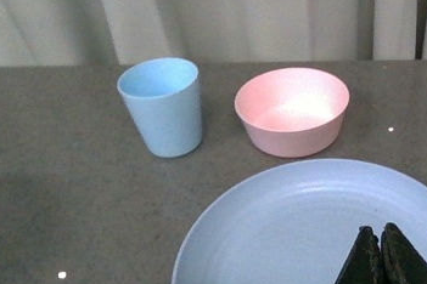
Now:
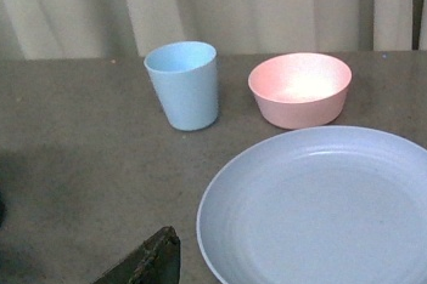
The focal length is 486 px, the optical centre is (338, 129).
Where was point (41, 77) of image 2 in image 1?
[11, 87]
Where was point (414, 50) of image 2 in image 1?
[417, 60]
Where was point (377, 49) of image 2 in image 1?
[377, 58]
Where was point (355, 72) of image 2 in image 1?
[353, 87]
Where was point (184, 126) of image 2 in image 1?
[164, 153]
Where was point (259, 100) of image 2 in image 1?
[247, 125]
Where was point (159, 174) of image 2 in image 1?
[135, 211]
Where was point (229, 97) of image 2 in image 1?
[215, 116]
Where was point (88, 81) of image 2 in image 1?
[62, 94]
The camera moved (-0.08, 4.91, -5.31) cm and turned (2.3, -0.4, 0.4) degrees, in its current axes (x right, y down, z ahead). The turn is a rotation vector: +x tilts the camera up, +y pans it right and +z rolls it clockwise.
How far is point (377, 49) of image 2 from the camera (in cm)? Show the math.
Same point in image 1: (377, 58)
Lens distortion: small
Without the rotation = (377, 58) rotated by (-2.3, 0.4, -0.4) degrees = (380, 78)
Disparity in y = 78 − 49 = 29 px
Pixels from centre = 78 − 129 = -51 px
Depth = (focal length × move down − pixels from centre × move ahead) / disparity = (486 × 4.91 − (-51) × (-5.31)) / 29 = (2386.26 − 270.81) / 29 = 2115.45 / 29 = 72.9 cm
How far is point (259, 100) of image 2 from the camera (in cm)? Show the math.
Same point in image 1: (247, 125)
Lens distortion: small
Without the rotation = (247, 125) rotated by (-2.3, 0.4, -0.4) degrees = (251, 145)
Disparity in y = 145 − 100 = 45 px
Pixels from centre = 145 − 129 = 16 px
Depth = (focal length × move down − pixels from centre × move ahead) / disparity = (486 × 4.91 − 16 × (-5.31)) / 45 = (2386.26 − (-84.96)) / 45 = 2471.22 / 45 = 54.9 cm
